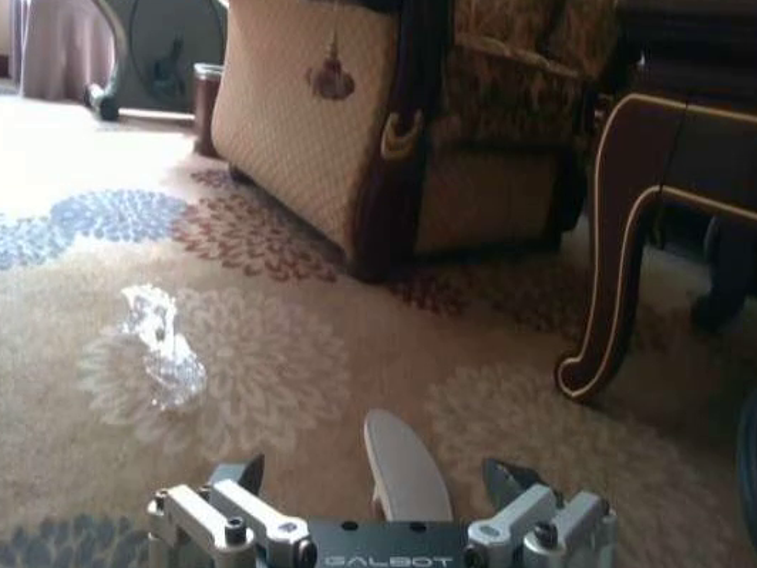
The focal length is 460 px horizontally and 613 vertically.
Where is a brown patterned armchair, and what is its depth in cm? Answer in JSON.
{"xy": [421, 133], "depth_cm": 105.7}
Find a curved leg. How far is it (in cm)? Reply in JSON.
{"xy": [639, 133], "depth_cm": 73.9}
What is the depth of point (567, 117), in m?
1.283
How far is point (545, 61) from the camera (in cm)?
120.4
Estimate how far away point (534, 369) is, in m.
0.920
